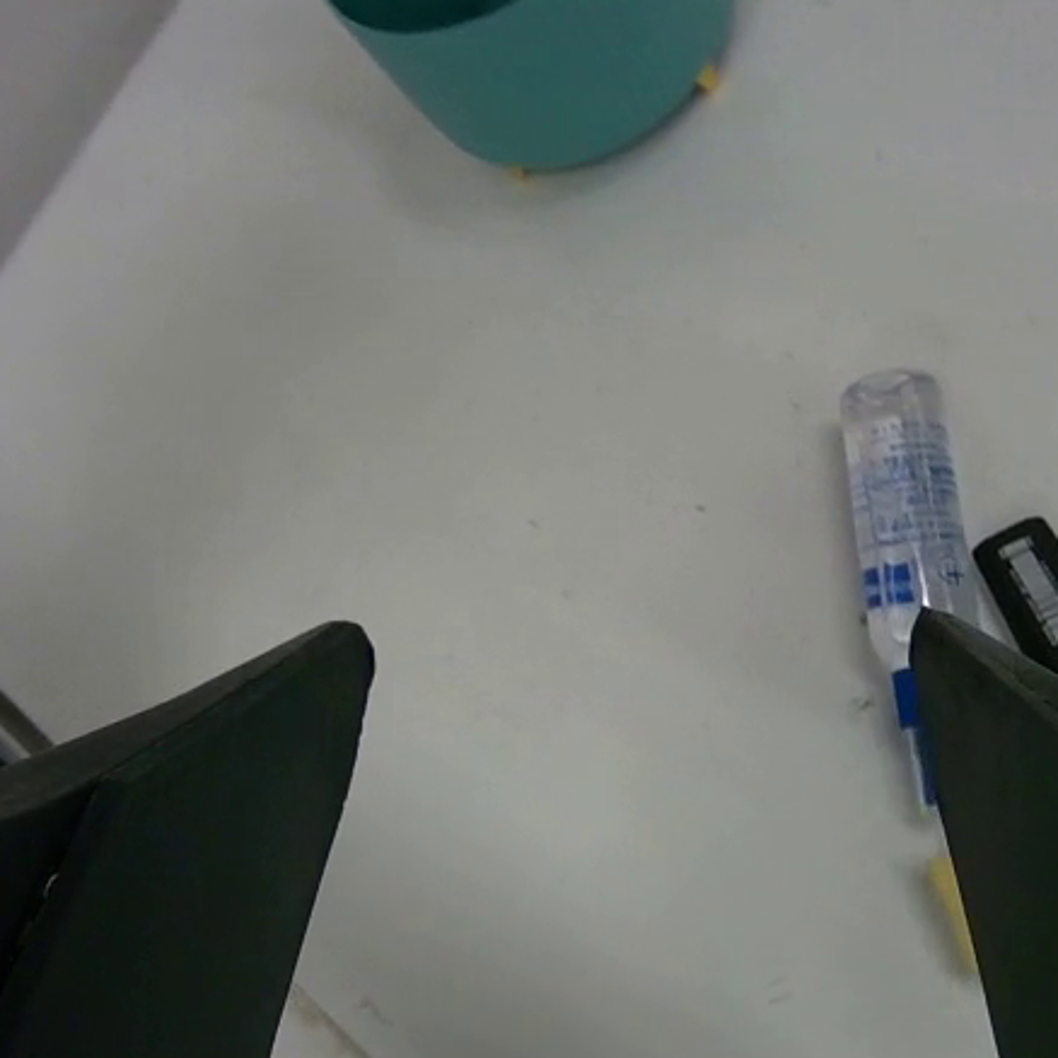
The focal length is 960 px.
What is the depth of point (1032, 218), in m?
0.324
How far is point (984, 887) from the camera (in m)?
0.116
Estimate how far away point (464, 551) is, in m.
0.363
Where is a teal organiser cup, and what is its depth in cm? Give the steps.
Pixel: (547, 44)
Edge pixels: (365, 49), (721, 49)
Span in the image = 721 − 365 = 356 px
Actual span ≈ 13.3 cm
Depth = focal length × actual span / span in the image = 960 × 13.3 / 356 = 35.9 cm
